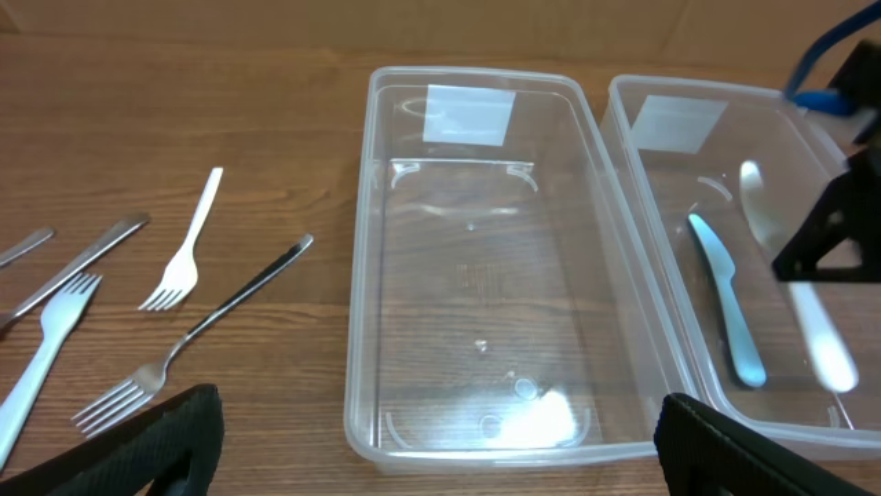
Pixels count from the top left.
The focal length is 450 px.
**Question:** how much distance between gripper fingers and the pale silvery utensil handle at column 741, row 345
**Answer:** Right now, the pale silvery utensil handle at column 741, row 345 is 358 mm from the gripper tips.

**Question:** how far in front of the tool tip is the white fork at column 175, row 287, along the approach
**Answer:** Along where the gripper points, the separation between its tips and the white fork at column 175, row 287 is 229 mm.

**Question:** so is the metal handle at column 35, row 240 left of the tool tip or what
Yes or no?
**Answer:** Yes.

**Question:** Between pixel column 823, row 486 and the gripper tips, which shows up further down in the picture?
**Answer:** Pixel column 823, row 486 is further down in the picture.

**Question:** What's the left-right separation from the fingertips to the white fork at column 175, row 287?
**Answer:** The lateral shift required before the jaws line up with the white fork at column 175, row 287 is 209 mm to the left.

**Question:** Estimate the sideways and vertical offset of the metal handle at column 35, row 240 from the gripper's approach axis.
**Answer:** In the tool frame, pointing the fingers straight at the metal handle at column 35, row 240 calls for a shift of 336 mm to the left and 82 mm down.

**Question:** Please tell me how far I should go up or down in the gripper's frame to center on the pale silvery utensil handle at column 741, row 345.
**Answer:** The gripper's vertical error to the pale silvery utensil handle at column 741, row 345, expressed in its own frame, is 153 mm down.

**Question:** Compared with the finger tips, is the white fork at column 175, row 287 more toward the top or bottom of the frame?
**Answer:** The white fork at column 175, row 287 is closer to the top edge than the finger tips.

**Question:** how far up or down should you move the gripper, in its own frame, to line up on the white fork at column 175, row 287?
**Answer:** The up/down offset of the white fork at column 175, row 287 from the tool axis, in the end effector's frame, is 109 mm down.

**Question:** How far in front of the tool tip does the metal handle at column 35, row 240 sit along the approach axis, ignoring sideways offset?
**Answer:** The metal handle at column 35, row 240 lies ahead of the gripper tips, along the gripper axis, by 259 mm.

